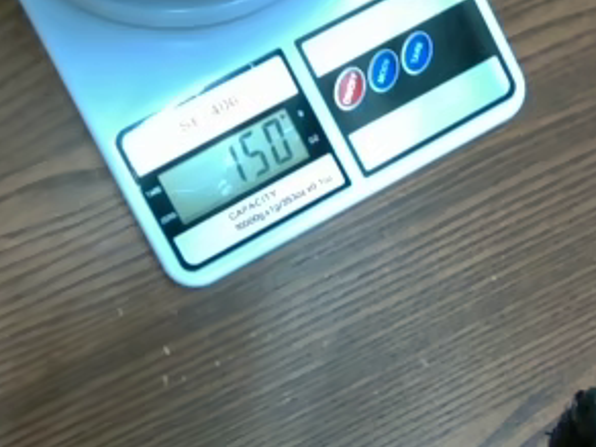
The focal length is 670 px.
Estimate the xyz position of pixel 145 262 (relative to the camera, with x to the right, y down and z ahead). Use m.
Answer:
(-0.058, 0.015, 0.247)

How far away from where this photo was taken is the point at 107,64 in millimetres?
227

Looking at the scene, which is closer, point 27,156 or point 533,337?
point 27,156

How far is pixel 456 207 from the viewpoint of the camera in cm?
26.4

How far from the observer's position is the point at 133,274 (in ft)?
0.806

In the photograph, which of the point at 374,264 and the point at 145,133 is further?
the point at 374,264

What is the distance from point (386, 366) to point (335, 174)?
0.076 metres

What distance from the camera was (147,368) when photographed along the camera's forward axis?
0.244 metres

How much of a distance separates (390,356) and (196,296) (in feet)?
0.252

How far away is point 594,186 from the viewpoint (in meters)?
0.272

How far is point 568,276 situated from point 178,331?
0.153 metres

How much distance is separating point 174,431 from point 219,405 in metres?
0.019

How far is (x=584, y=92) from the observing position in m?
0.273

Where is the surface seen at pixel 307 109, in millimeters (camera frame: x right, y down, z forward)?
(3, -41, 239)

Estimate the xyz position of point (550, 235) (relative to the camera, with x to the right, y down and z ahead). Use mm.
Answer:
(98, 5, 268)

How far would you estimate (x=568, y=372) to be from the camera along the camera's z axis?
26.6 centimetres

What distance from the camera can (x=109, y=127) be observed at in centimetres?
22.7

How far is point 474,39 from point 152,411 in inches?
7.17

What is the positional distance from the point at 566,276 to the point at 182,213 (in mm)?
152

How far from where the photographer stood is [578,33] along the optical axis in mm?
274

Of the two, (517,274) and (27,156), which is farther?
(517,274)
